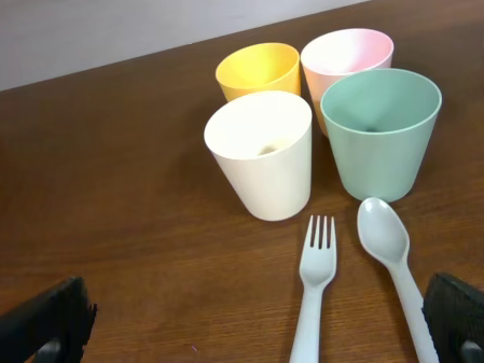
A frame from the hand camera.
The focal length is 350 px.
1. Which side of the fork at (319, 253) is its far side from the gripper, right or left, as the camera sees it?
right
2. Which of left or right would make the claim 'the fork at (319, 253) isn't on the gripper's ___' the truth, judging by the camera view?
left
